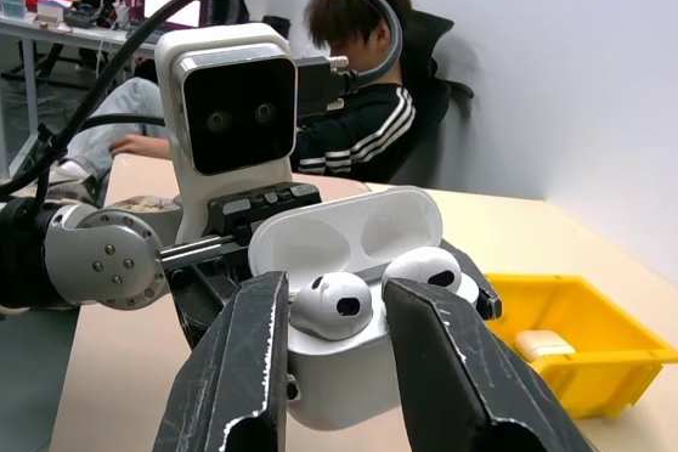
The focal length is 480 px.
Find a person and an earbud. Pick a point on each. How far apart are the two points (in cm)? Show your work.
Person: pixel (373, 116), depth ≈ 95.8 cm
Earbud: pixel (332, 301), depth ≈ 10.5 cm
Offset across the image ≈ 32.9 cm
Depth offset = 95.8 - 10.5 = 85.3 cm
Straight-line distance = √(offset across the image² + depth offset²) = √(32.9² + 85.3²) = 91.4 cm
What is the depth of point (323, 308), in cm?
10.5
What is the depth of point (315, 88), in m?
0.188
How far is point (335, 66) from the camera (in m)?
0.192
